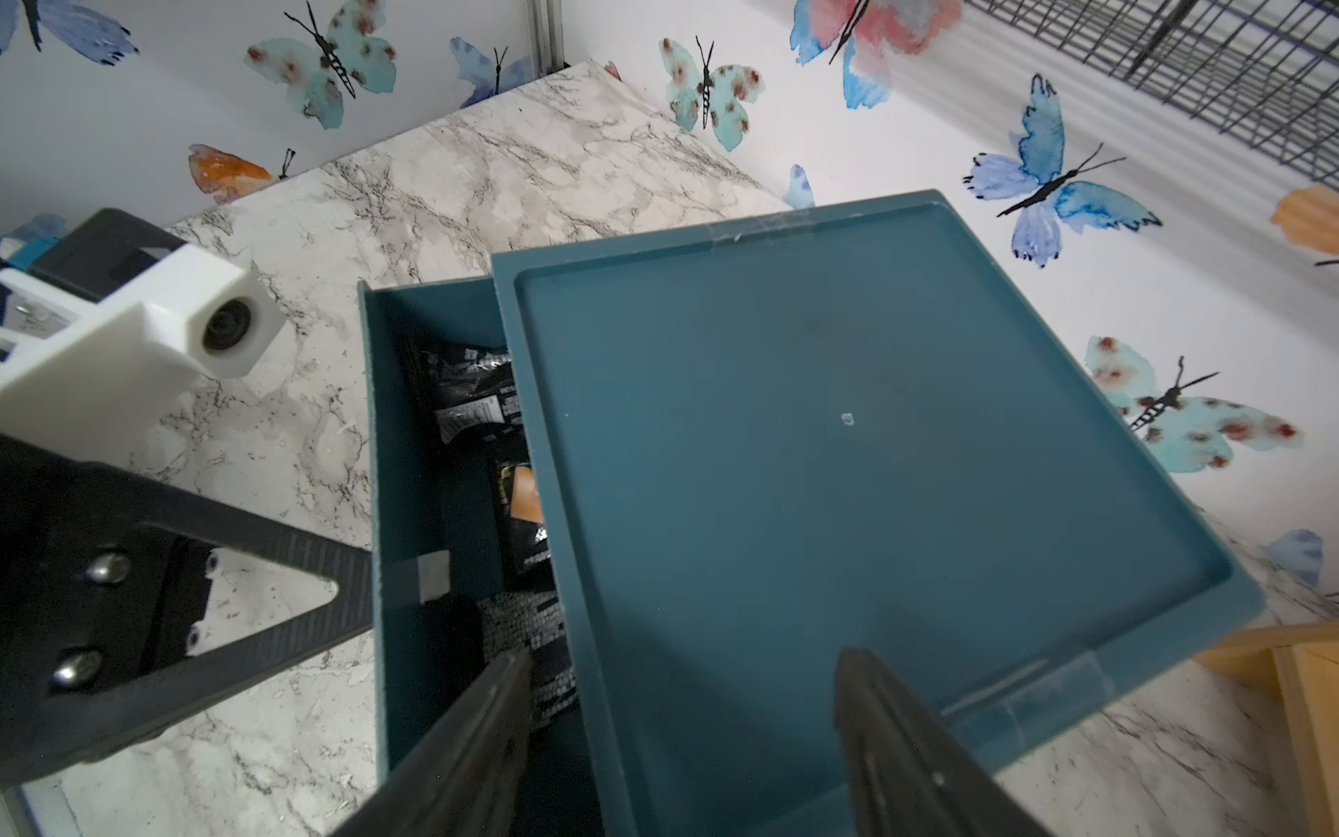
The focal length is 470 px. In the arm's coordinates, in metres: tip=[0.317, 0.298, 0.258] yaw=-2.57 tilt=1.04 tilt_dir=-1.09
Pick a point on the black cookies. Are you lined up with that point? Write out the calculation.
Black cookies: pixel (470, 392)
Going straight down, the gripper lands at: (662, 691)
Gap right in the picture ~ -0.079 m
Gap up in the picture ~ 0.107 m
Picture right, in the arm's axes = (cos(yaw), sin(yaw)) = (cos(-2.57), sin(-2.57)) = (-0.841, -0.541)
Picture up, in the arm's axes = (-sin(yaw), cos(yaw)) = (0.541, -0.841)
Move = gap right * picture right + gap up * picture up = -0.079 * (-0.841, -0.541) + 0.107 * (0.541, -0.841) = (0.124, -0.047) m
New position = tip + move = (0.317, 0.298) + (0.124, -0.047) = (0.441, 0.251) m
Length of the move = sqrt(0.124**2 + (-0.047)**2) = 0.133 m
Lined up (within 0.02 m)? 0.133 >= 0.02, so no
